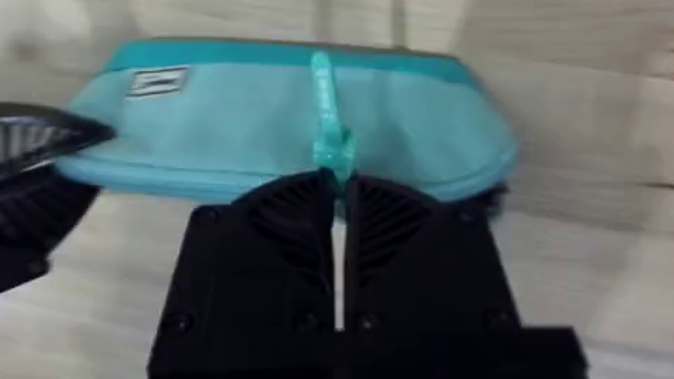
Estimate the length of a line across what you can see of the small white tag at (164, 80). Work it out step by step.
True size ≈ 2.8 cm
Edge pixels: (133, 84), (184, 79)
Size in the image = sqrt((184 - 133)^2 + (84 - 79)^2) = 51 px
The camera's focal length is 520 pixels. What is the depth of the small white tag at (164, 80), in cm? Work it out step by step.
Depth = focal length * true size / size in the image = 520 * 2.8 / 51 = 28.5 cm
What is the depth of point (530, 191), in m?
0.31
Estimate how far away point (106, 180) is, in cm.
24.1
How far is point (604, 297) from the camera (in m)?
0.32
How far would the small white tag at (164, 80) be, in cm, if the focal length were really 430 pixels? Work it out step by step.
Depth = focal length * true size / size in the image = 430 * 2.8 / 51 = 23.6 cm
